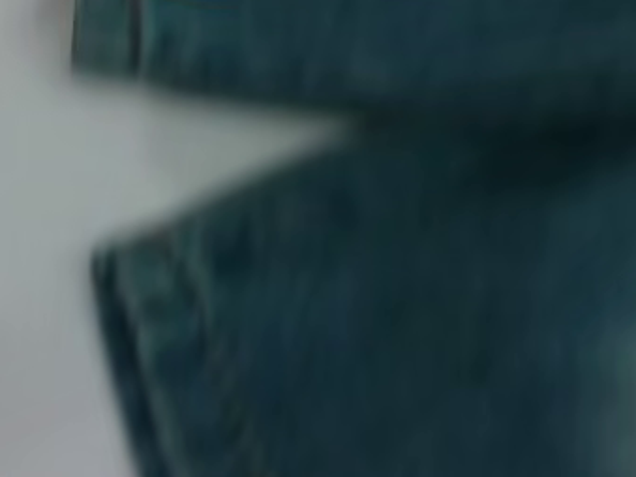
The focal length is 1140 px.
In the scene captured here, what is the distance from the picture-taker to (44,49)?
0.28 metres

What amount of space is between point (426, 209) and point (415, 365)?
3.7 cm

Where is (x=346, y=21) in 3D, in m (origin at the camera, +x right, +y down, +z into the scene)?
(0.007, -0.053, 0.280)

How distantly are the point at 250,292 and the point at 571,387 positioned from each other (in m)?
0.07

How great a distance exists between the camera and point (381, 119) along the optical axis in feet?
0.91

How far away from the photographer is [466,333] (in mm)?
266

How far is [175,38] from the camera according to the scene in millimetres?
278

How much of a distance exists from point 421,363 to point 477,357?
0.041ft

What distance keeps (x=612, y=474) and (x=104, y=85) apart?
5.81 inches

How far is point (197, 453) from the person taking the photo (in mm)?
258

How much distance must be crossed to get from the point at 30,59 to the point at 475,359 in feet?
0.43

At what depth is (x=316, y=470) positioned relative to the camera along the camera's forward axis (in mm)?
258

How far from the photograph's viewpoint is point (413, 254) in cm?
27.0

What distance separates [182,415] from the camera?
0.26m

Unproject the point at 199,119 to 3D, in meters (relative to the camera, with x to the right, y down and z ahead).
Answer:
(-0.029, -0.029, 0.278)

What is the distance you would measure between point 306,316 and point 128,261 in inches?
1.72

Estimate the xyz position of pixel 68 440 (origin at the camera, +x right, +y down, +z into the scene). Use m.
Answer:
(-0.057, 0.046, 0.258)

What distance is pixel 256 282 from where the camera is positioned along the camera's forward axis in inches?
10.52
